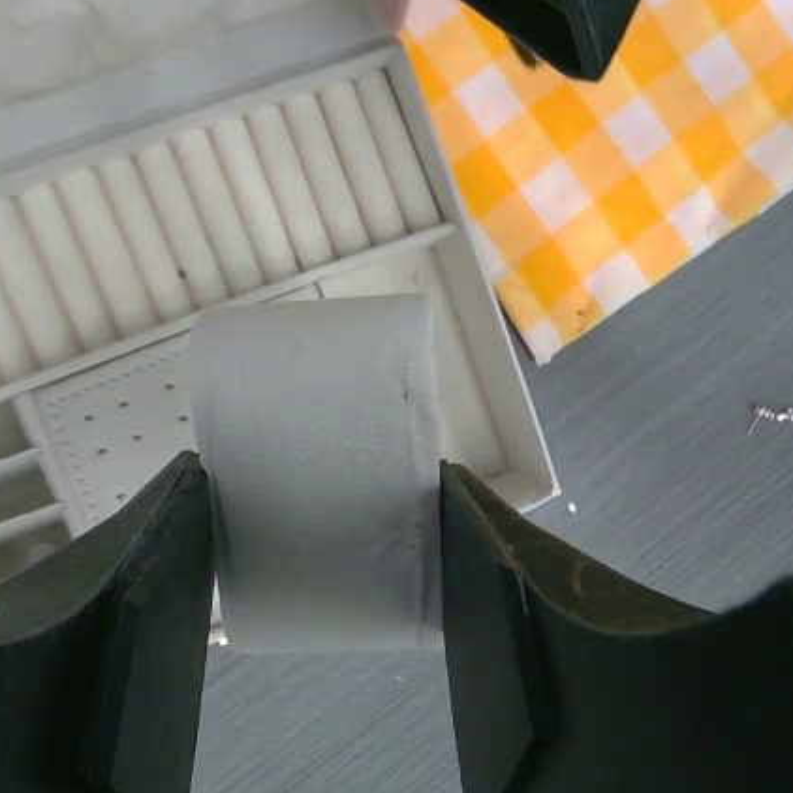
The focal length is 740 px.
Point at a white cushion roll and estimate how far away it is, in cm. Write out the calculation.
Pixel: (312, 433)
Endpoints: (309, 301), (324, 652)
Apparent size = √((324 − 309)² + (652 − 301)²) = 351 px
Physical size ≈ 6.6 cm
Distance from the camera = focal length × physical size ÷ apparent size = 740 × 6.6 ÷ 351 = 13.9 cm
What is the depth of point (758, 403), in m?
0.36
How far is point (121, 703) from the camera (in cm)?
7.7
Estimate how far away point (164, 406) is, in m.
0.25
